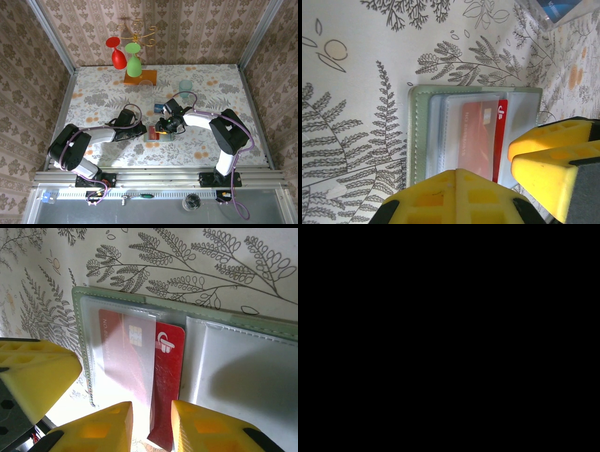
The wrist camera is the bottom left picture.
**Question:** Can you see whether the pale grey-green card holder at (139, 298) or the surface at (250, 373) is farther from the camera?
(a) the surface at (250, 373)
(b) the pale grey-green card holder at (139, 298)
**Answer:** (b) the pale grey-green card holder at (139, 298)

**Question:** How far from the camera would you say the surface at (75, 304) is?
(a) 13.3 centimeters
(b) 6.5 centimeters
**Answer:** (a) 13.3 centimeters

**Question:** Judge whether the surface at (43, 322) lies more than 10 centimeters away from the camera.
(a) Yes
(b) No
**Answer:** (a) Yes

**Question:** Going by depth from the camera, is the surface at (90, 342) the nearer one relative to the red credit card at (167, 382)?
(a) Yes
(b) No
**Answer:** (b) No

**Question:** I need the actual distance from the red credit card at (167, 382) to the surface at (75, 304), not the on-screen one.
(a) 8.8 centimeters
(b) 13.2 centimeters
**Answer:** (a) 8.8 centimeters

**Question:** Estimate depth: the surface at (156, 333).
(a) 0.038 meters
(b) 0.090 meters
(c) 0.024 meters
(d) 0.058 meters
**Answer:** (b) 0.090 meters

